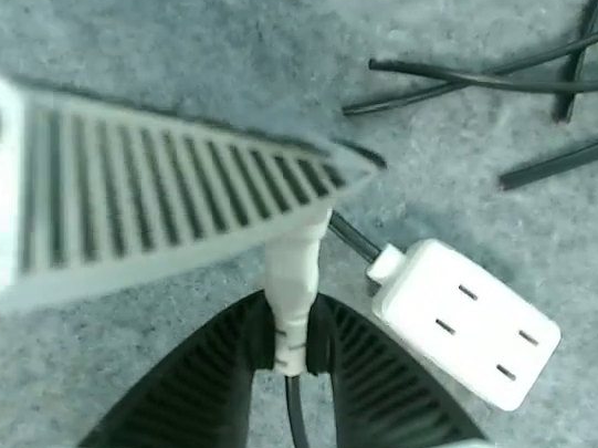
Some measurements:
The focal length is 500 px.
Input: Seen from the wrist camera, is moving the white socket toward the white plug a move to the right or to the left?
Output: left
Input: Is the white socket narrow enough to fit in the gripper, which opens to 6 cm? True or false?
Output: true
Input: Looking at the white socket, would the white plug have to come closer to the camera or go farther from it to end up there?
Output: farther
